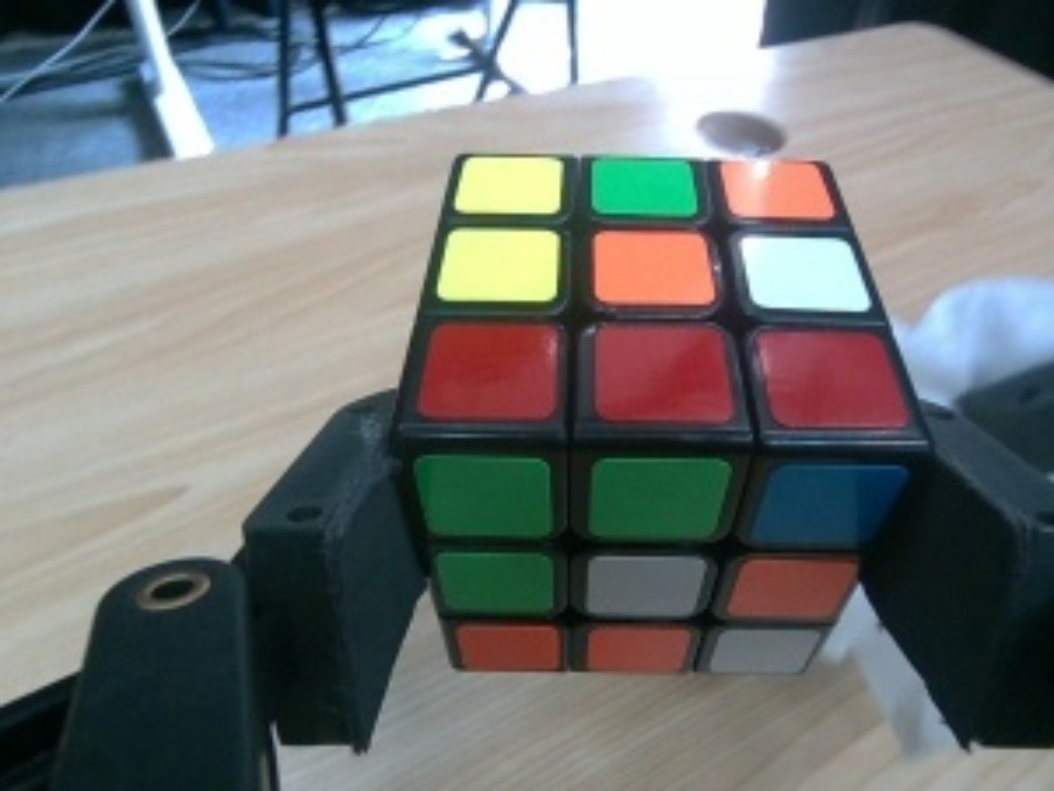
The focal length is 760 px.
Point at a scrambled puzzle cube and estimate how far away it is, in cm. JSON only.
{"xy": [660, 432], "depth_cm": 7.4}
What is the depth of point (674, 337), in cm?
8.1
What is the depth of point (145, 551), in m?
0.215
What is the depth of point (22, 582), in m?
0.206
